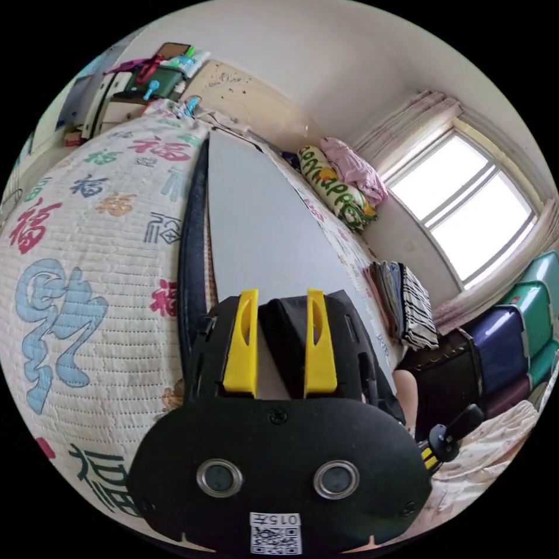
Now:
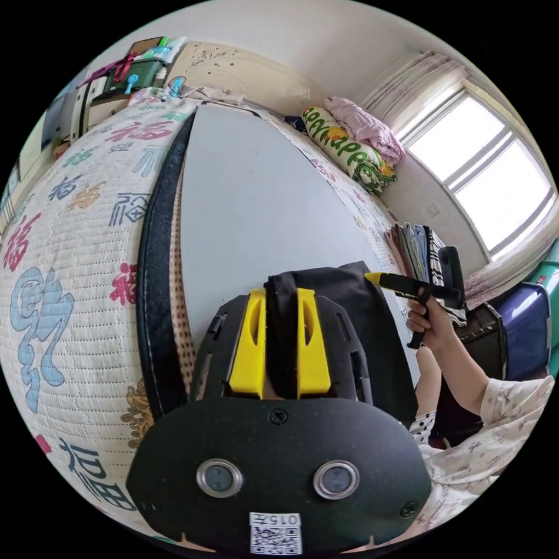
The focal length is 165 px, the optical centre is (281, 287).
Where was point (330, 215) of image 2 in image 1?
[320, 255]
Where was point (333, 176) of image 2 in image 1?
[322, 216]
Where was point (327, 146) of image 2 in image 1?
[317, 186]
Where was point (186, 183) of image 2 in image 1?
[211, 216]
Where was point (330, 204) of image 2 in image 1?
[320, 244]
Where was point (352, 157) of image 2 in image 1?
[339, 198]
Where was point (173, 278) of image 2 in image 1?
[209, 298]
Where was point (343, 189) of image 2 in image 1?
[330, 229]
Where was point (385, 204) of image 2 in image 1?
[366, 241]
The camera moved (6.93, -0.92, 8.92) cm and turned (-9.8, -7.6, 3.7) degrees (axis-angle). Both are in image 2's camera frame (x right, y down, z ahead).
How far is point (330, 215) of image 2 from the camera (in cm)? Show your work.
In image 1: (320, 255)
Lens distortion: too large to triangulate
Estimated depth ≈ 54.8 cm
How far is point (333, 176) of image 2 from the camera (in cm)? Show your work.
In image 1: (322, 216)
Lens distortion: too large to triangulate
Estimated depth ≈ 99.5 cm
